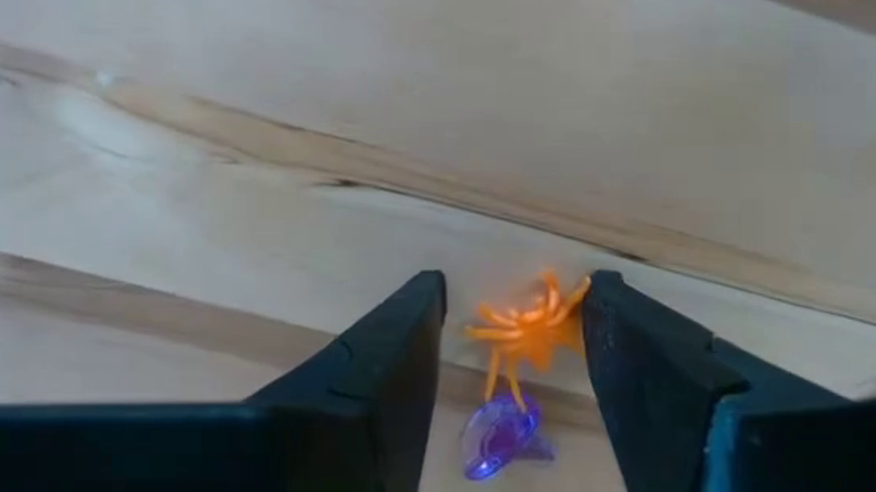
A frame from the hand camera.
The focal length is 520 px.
Input: If the photo were a map with north at the top, would the purple trinket at (502, 436) be south of the orange spider at (529, 323)?
Output: Yes.
Input: With y growing downward, would a filter keeping objects whose y is smaller than the y of the orange spider at (529, 323) keep the purple trinket at (502, 436)?
Output: No.
